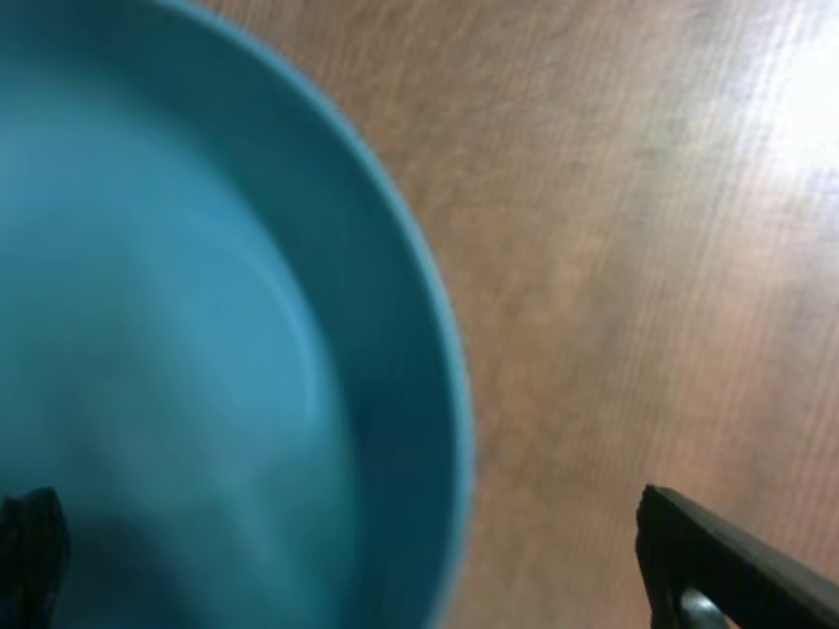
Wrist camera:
Q: What is the Euclidean distance from the gripper fingertips to the blue bowl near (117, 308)?
A: approx. 4.3 inches
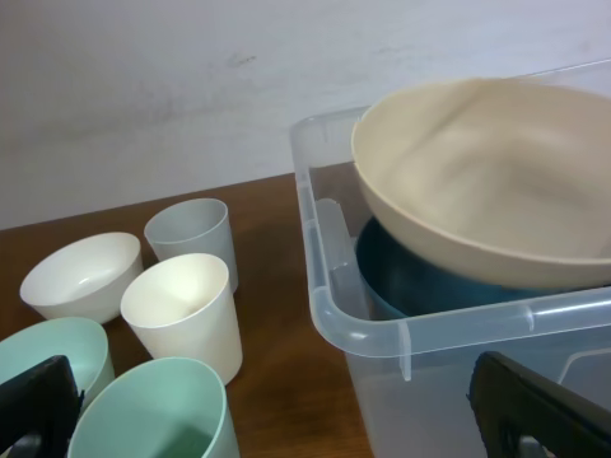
Q: What is the Euclidean distance from the gripper fingertips to the white bowl near (75, 285)?
A: approx. 16.5 inches
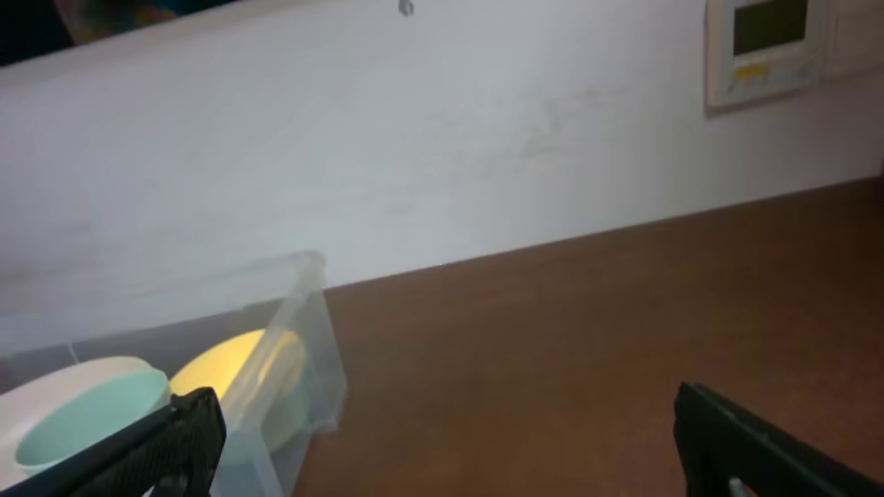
Q: What is the Euclidean distance from the gripper fingertips to the container near (250, 312)?
A: approx. 15.0 inches
